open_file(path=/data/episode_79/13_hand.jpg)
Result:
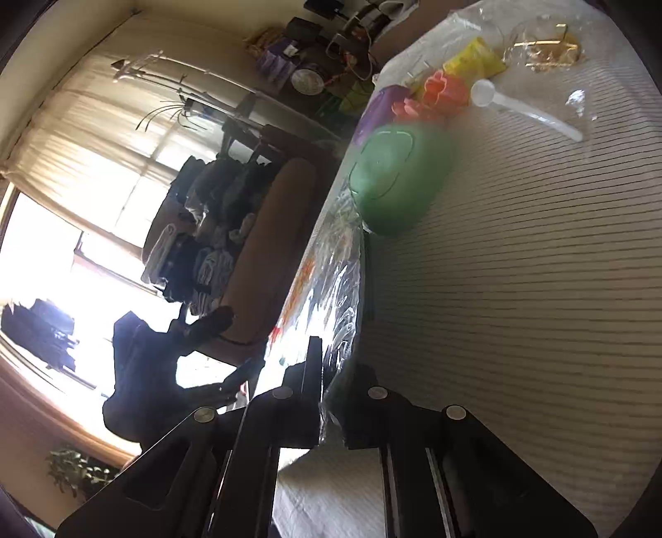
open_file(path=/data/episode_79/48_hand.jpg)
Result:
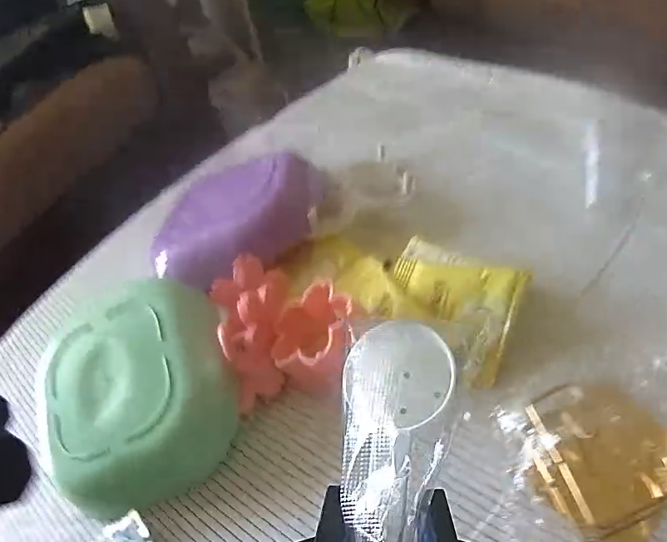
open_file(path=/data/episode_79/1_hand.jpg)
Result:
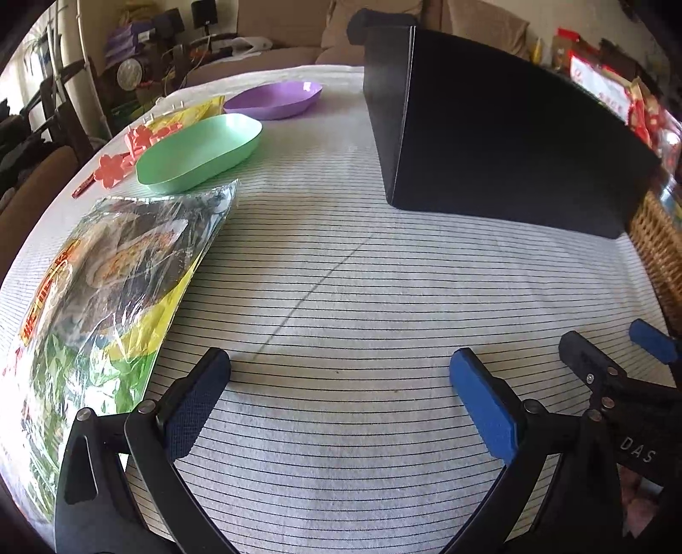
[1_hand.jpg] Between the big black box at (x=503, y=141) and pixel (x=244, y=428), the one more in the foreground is pixel (x=244, y=428).
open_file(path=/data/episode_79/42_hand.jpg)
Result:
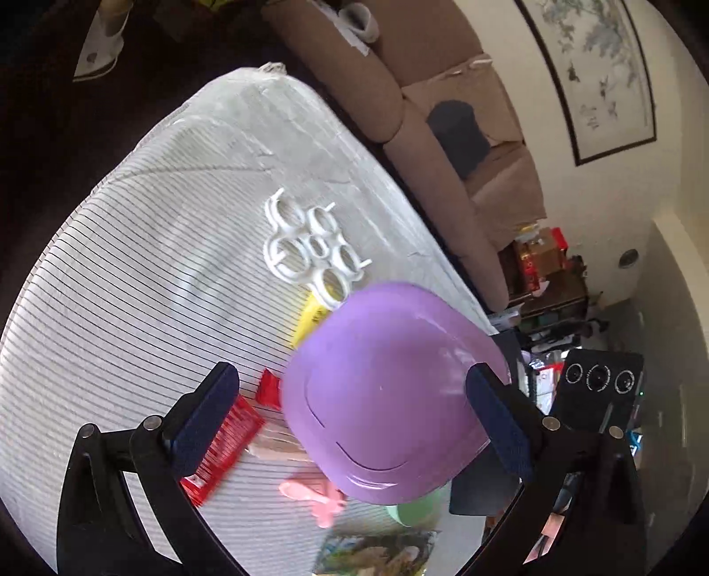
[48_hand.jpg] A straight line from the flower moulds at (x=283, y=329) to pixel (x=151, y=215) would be 222 millimetres long.
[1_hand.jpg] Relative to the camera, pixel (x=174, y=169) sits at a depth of 224 millimetres.
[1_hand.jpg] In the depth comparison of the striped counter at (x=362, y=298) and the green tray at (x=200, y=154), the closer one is the striped counter.
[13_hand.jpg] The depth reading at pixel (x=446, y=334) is 135 millimetres.
